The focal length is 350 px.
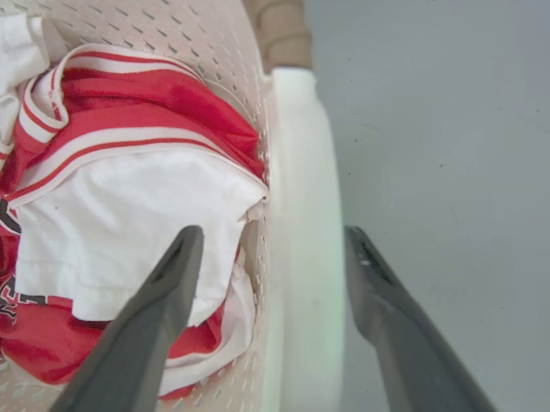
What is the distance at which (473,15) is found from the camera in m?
0.22

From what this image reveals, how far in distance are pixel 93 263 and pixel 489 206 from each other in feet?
0.81

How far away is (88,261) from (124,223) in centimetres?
2.8

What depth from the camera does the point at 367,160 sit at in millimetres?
234

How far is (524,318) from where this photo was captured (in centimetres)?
24.1

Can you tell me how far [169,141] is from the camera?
7.09 inches

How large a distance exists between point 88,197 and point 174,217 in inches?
1.92

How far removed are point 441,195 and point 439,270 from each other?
0.170ft

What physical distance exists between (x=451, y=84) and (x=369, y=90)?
2.02 inches

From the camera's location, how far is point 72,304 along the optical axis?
0.19 metres

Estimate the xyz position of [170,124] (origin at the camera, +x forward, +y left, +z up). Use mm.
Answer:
(184, 56, 43)

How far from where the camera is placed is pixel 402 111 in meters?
0.23

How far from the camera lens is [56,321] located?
0.19 metres

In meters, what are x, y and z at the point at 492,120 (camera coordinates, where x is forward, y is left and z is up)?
(0.227, -0.138, 0.055)

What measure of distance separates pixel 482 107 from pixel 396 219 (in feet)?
0.29

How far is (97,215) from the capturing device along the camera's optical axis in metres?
0.19

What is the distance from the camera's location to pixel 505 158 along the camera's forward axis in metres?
0.23

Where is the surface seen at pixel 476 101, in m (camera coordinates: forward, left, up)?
(0.226, -0.127, 0.067)
